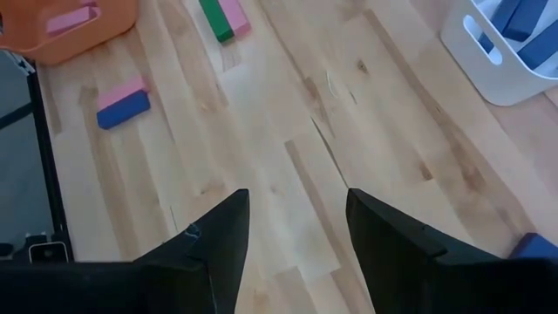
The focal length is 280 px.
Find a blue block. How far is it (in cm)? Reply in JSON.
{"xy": [120, 112], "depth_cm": 39.4}
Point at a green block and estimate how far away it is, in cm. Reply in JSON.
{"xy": [221, 22], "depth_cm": 38.9}
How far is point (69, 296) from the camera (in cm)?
3.5
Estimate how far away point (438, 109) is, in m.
0.318
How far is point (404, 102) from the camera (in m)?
0.327
